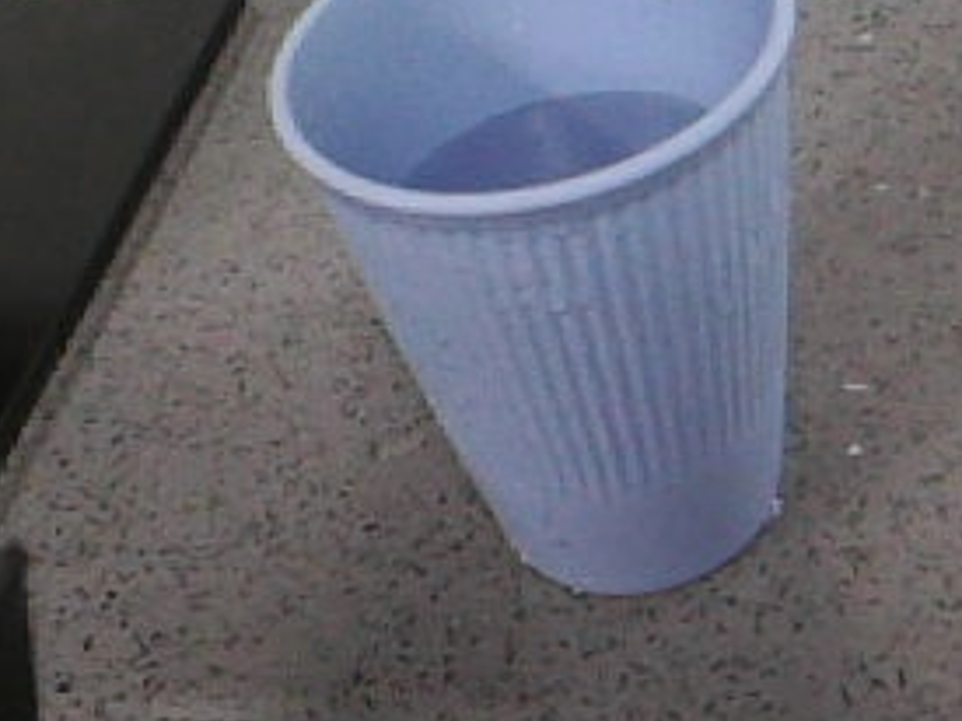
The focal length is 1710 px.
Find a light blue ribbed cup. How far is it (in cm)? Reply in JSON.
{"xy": [536, 106], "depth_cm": 31.3}
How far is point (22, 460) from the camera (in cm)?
37.2
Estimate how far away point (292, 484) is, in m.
0.35
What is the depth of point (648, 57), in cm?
30.3
